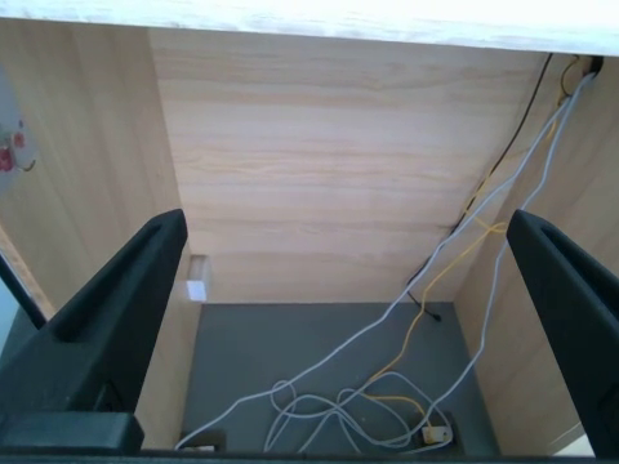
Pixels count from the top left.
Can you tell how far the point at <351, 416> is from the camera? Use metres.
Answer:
about 1.030 m
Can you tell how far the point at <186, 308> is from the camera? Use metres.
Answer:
about 1.008 m
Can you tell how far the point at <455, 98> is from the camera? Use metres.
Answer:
about 0.811 m
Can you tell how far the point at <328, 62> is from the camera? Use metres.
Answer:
about 0.748 m
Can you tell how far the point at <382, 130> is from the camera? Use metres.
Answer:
about 0.849 m
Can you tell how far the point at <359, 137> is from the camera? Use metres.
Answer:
about 0.855 m
